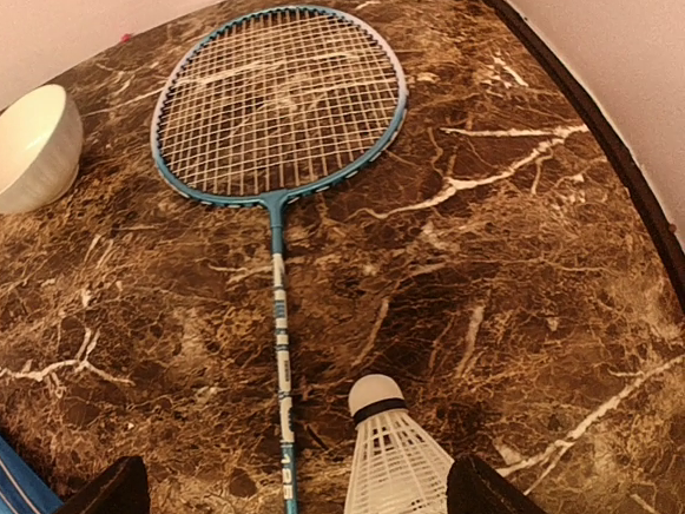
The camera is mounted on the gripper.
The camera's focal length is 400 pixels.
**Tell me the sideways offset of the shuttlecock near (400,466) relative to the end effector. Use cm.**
right by 4.5 cm

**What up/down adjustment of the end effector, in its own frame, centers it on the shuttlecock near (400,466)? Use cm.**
down by 5.6 cm

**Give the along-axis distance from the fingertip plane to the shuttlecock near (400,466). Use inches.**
approximately 1.9 in

